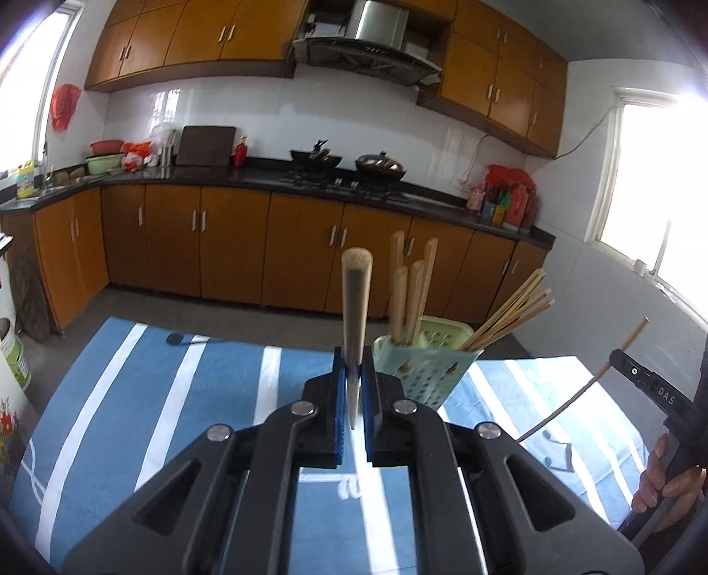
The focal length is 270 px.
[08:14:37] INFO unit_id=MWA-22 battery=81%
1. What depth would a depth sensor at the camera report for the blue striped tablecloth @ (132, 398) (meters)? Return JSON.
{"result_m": 0.26}
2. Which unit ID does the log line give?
MWA-22
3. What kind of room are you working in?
I'm working in a kitchen.
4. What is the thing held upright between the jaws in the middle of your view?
It is a light-coloured stick, thicker at the top and narrower at the bottom.
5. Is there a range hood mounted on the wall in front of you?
Yes, there is a range hood on the wall.
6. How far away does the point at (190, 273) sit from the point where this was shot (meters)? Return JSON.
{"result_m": 1.37}
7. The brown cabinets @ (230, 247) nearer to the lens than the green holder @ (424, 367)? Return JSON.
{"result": false}
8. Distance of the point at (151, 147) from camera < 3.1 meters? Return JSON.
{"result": true}
